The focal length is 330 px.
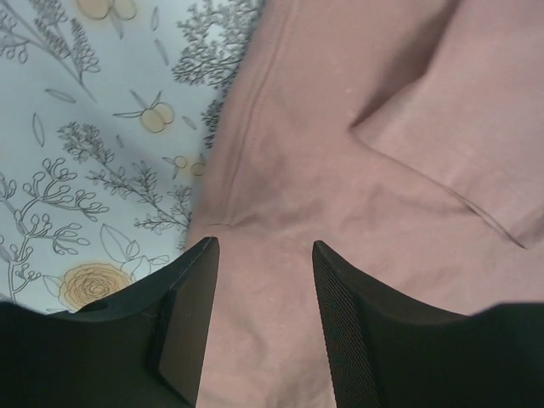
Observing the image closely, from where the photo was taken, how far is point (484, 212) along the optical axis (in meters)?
0.215

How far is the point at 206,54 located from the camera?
0.456 ft

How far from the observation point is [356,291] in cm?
8.6

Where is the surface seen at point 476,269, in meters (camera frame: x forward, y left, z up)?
(0.242, -0.155, -0.045)

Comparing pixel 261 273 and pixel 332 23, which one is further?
pixel 261 273

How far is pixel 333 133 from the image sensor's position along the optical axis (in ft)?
0.548

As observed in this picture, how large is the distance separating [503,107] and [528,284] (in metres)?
0.161

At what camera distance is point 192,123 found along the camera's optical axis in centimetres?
15.2

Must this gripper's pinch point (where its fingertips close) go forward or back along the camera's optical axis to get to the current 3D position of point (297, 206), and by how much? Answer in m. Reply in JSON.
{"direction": "forward", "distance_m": 0.036}

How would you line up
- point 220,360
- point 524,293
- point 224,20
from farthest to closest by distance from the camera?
1. point 524,293
2. point 220,360
3. point 224,20

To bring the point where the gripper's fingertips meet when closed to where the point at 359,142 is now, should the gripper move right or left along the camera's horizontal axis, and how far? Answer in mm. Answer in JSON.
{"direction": "right", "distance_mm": 50}

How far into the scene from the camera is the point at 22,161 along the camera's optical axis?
14.6 cm

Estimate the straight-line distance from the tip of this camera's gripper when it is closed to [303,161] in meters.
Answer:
0.052

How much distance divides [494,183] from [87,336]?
0.764 feet

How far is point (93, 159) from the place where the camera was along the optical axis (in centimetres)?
15.1

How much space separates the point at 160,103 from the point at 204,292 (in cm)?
8.4

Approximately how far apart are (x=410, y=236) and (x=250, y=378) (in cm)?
15.7

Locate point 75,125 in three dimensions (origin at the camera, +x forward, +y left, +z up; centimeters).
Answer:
(14.3, 8.2, 3.5)

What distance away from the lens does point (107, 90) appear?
13.9 cm

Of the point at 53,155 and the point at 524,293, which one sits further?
the point at 524,293

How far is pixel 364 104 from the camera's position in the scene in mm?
162

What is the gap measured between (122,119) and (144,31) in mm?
37

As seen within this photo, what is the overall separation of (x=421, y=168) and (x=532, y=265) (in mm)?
145

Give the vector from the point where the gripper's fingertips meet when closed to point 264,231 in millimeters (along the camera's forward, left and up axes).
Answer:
(40, -1, 4)

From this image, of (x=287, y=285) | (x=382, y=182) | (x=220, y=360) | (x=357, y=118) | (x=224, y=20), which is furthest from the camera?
(x=220, y=360)

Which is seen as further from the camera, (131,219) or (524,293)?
(524,293)

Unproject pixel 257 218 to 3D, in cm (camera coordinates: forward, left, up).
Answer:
(18.4, 0.4, -0.6)
